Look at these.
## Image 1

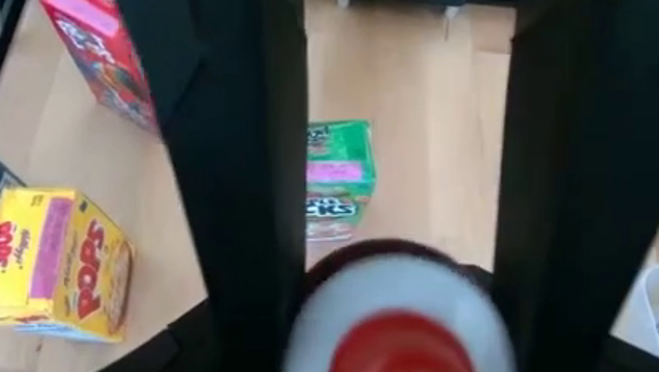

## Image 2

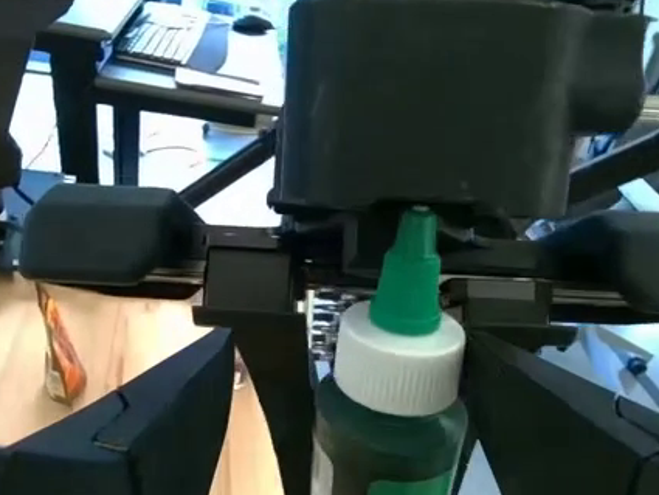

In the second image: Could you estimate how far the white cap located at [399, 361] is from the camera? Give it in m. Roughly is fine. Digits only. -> 0.10
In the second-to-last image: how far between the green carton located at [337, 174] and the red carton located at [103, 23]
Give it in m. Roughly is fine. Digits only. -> 0.18
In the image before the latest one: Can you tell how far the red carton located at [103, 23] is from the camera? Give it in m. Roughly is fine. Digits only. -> 0.33
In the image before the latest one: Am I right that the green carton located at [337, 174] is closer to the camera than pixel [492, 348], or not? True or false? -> False
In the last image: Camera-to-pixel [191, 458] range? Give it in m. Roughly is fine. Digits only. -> 0.07
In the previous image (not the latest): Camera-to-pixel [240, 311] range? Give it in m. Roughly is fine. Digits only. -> 0.06
